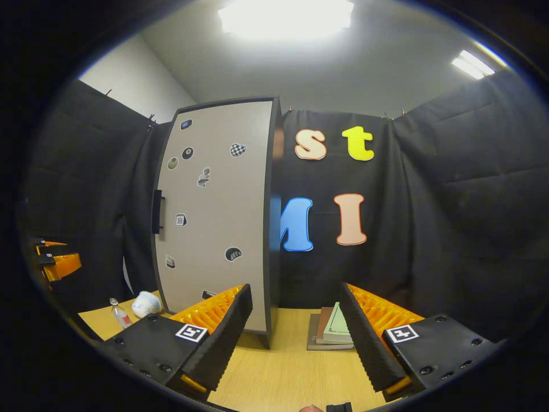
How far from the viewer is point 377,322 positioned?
73 millimetres

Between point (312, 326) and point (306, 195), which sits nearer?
point (312, 326)

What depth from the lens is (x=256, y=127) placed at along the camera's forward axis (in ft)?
1.650

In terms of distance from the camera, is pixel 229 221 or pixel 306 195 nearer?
pixel 229 221

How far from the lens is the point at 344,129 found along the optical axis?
102.2 centimetres

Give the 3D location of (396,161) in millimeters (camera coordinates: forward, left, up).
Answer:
(849, -684, 297)

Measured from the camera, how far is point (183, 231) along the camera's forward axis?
19.14 inches

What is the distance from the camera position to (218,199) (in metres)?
0.482

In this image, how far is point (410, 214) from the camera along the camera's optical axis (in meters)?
0.735

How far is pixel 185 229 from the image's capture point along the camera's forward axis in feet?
1.595

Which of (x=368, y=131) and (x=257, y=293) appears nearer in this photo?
(x=257, y=293)

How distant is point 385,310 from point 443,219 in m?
0.815

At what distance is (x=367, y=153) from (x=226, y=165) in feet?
2.826

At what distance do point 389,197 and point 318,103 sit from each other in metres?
0.964

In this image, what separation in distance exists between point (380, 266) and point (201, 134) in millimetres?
1033

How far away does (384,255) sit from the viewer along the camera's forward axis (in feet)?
2.583

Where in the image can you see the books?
(333, 329)

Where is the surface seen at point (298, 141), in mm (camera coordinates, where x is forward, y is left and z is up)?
(1059, -138, 452)
